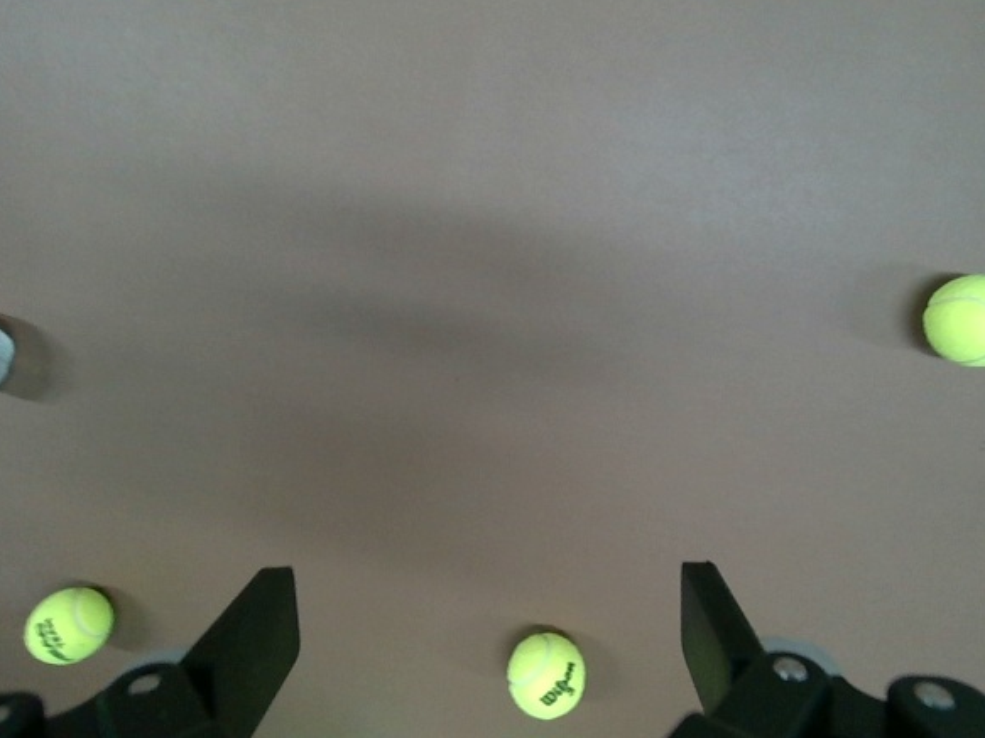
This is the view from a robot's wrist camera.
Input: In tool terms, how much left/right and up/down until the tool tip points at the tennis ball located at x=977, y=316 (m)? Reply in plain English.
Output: 0.321 metres to the right and 0.039 metres up, then it's aligned.
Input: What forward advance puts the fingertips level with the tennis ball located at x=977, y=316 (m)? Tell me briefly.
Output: Close to 0.288 metres.
